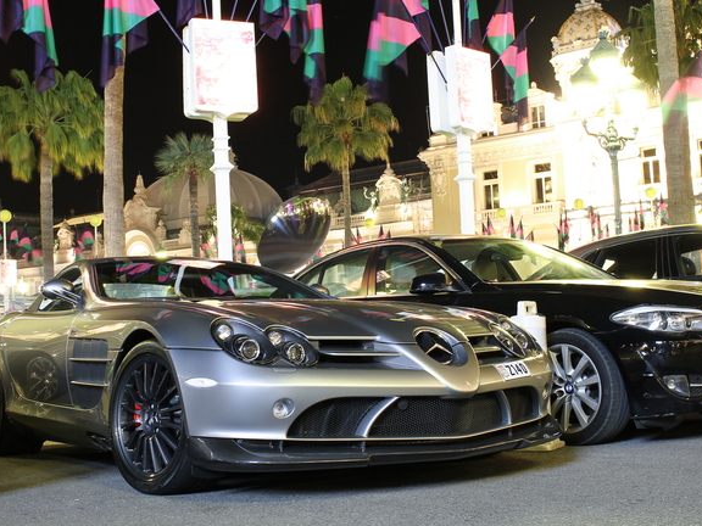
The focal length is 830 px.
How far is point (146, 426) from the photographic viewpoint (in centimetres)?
384

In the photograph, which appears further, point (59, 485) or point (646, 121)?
point (646, 121)

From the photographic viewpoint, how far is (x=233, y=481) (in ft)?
13.4

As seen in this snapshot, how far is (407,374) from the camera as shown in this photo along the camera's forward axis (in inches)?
142

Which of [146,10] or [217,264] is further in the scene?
[146,10]

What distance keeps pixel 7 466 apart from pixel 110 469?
812mm

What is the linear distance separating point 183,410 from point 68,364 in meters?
1.26

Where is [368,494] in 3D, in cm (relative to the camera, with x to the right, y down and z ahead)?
(8, 103, 366)

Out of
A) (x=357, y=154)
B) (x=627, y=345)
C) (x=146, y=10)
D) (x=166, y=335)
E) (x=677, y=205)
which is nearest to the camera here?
(x=166, y=335)

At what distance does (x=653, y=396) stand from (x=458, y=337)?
161 centimetres

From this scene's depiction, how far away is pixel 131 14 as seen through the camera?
35.7ft

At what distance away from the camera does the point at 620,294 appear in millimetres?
5110

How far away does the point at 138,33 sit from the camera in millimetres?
11213

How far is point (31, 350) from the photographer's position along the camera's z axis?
4974mm

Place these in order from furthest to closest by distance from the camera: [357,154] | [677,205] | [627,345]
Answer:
[357,154]
[677,205]
[627,345]

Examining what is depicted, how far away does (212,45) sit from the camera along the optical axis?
9.76 metres

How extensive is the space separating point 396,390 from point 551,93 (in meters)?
37.4

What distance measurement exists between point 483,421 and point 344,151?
29059mm

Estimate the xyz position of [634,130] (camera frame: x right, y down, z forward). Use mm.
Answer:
(5132, -2395, 15038)

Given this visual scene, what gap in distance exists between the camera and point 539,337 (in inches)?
195

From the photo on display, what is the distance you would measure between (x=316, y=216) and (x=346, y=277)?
59.7ft

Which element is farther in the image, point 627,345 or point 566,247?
point 566,247

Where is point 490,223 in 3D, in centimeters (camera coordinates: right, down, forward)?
(630, -179, 3742)
